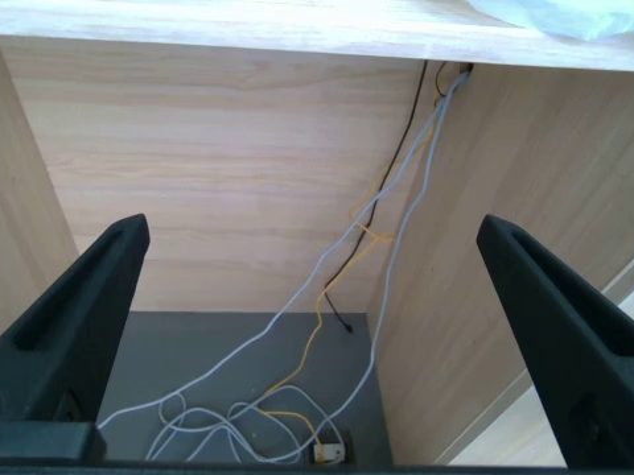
The distance from the camera to the point at (456, 380) is 70.4 cm.
From the lens, the point at (422, 44) is about 22.8 cm away.
Seen from the camera, the point at (341, 383) lies further off than the point at (167, 188) by about 21.3 cm.
The straight-line distance between the point at (136, 162) and the point at (362, 374) is 71.2 cm.
The estimated depth of the point at (155, 206) from the camera is 86.4 cm.
The distance from the camera to the point at (136, 162) comes out to 78.9 cm.
In this image, the depth of the point at (362, 374) is roughly 106.8 cm.
From the point at (155, 206) to the point at (422, 44) it is 74.4 cm.
